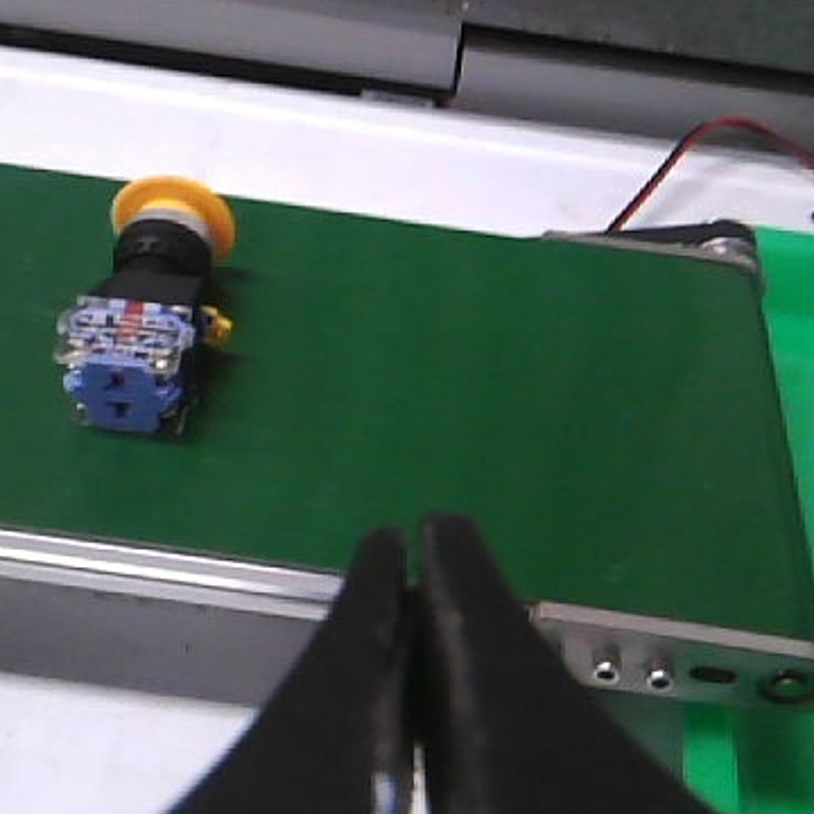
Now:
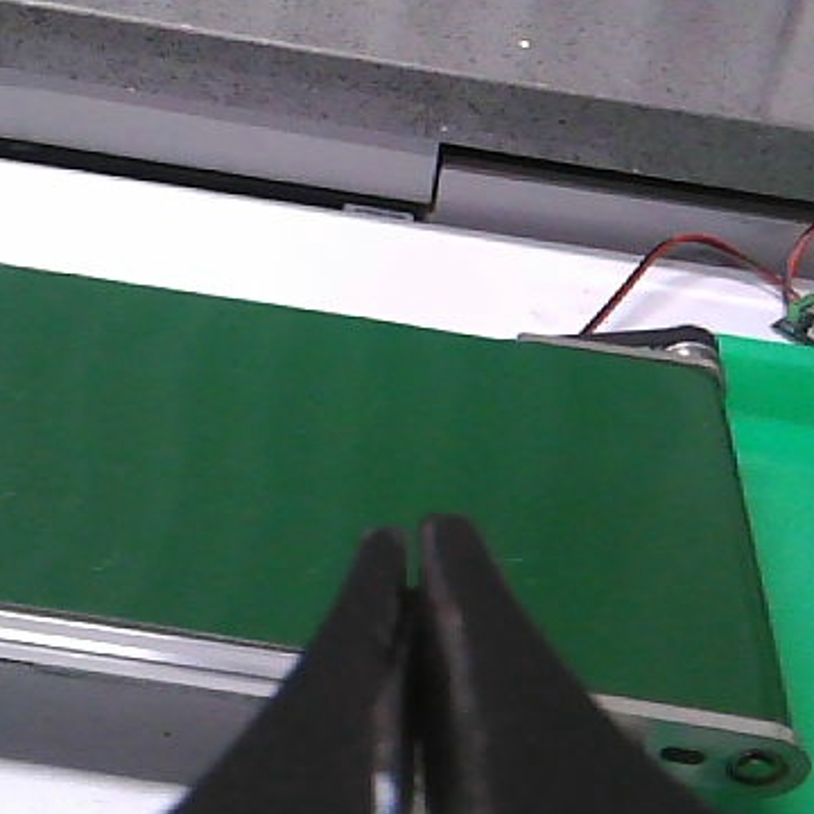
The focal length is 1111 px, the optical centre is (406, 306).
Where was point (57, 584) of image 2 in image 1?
[73, 510]
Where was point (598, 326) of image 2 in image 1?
[627, 220]
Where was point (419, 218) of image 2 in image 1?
[440, 104]
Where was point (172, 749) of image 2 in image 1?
[195, 665]
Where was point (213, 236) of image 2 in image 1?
[226, 125]
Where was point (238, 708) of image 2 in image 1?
[265, 627]
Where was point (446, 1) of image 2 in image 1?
out of view
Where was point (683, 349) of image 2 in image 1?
[719, 245]
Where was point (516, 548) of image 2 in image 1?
[545, 465]
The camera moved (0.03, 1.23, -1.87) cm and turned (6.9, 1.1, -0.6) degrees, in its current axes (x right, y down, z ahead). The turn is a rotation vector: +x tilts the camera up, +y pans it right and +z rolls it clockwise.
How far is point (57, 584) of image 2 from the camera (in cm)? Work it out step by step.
Same point in image 1: (73, 510)
Lens distortion: small
Corrected for the turn = (73, 510) rotated by (-6.9, -1.1, 0.6) degrees = (36, 650)
Shift in y = 650 - 584 = 66 px
Pixels from centre = 650 - 306 = 344 px
Depth = (focal length * move down - pixels from centre * move ahead) / shift = (1111 * 1.23 - 344 * (-1.87)) / 66 = (1366.53 - (-643.28)) / 66 = 2009.81 / 66 = 30.5 cm
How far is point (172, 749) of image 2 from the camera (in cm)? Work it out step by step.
Same point in image 1: (195, 665)
Lens distortion: small
Corrected for the turn = (195, 665) rotated by (-6.9, -1.1, 0.6) degrees = (157, 819)
Shift in y = 819 - 749 = 70 px
Pixels from centre = 819 - 306 = 513 px
Depth = (focal length * move down - pixels from centre * move ahead) / shift = (1111 * 1.23 - 513 * (-1.87)) / 70 = (1366.53 - (-959.31)) / 70 = 2325.84 / 70 = 33.2 cm
